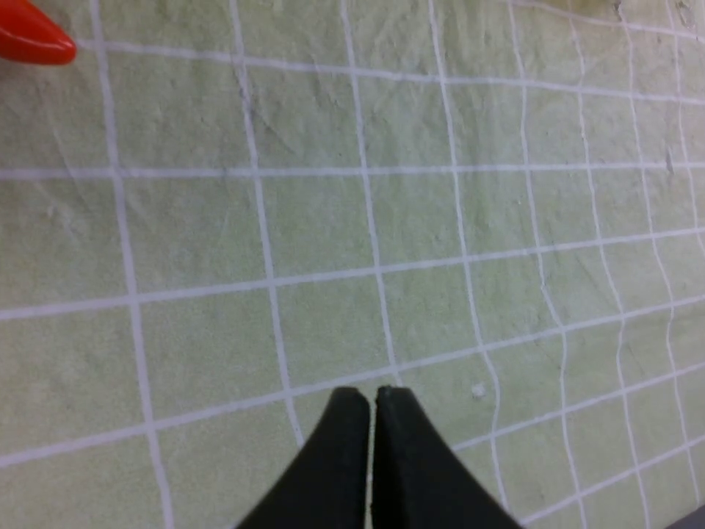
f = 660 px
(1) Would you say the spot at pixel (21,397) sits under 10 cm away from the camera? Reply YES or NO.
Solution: NO
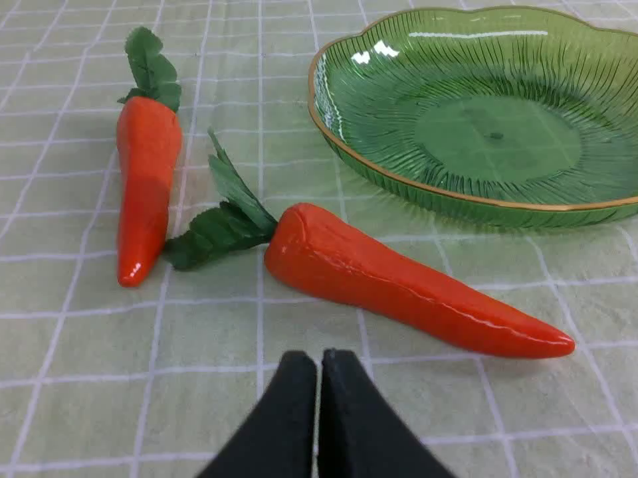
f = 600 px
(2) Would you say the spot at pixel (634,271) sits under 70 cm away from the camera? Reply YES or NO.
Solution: YES
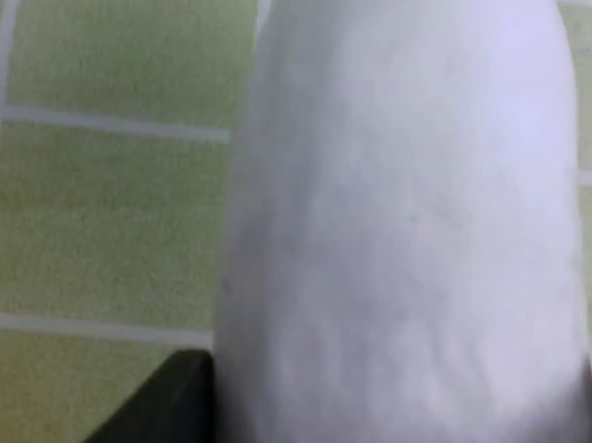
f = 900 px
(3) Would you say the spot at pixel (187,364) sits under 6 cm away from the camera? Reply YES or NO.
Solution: NO
